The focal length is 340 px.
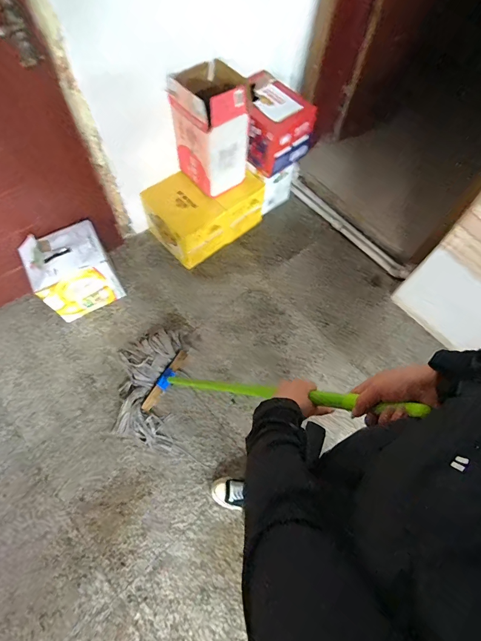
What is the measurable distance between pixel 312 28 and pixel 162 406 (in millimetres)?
1733

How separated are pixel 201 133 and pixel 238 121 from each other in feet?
0.58

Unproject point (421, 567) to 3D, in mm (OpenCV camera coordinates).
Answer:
(166, 227, 314)

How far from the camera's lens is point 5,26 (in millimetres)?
848

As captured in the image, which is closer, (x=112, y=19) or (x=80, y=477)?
(x=80, y=477)

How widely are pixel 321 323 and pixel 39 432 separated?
4.207 ft

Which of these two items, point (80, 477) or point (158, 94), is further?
point (158, 94)

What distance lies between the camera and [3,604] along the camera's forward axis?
1.12 metres

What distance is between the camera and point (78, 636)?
109.7cm

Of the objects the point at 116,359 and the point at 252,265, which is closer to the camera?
the point at 116,359

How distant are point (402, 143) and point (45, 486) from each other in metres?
2.37

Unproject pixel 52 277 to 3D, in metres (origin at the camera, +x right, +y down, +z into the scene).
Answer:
(-0.698, -0.158, 1.270)

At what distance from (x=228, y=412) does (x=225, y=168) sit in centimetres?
103.8

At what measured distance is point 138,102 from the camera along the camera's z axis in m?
1.56

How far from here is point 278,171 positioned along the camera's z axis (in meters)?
1.59

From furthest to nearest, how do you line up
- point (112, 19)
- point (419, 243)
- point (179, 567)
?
point (419, 243), point (112, 19), point (179, 567)

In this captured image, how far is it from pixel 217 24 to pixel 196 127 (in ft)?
2.06

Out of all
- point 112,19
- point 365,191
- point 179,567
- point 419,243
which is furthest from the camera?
point 365,191

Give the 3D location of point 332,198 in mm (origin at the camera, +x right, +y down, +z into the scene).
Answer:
(529, -700, 1961)

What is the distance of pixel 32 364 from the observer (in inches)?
56.79

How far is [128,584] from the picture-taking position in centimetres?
115.0

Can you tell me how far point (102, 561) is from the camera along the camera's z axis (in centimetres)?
117.3

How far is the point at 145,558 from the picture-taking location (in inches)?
46.47
